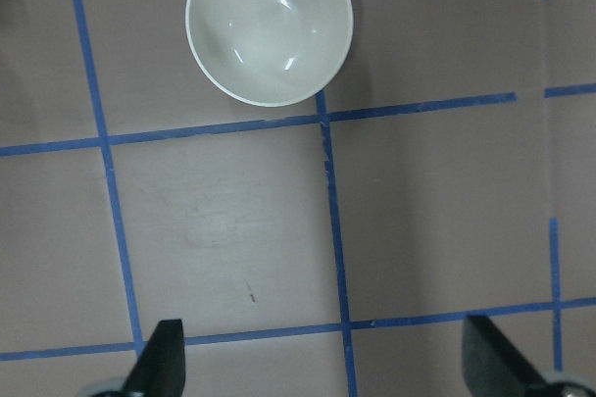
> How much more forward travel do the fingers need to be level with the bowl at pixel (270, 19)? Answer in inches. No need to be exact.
13in
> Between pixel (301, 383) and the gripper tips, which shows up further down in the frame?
Pixel (301, 383)
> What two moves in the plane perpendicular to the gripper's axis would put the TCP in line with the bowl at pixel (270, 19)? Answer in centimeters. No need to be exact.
Left: 3cm, up: 17cm
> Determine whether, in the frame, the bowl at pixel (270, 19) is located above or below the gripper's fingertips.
Above
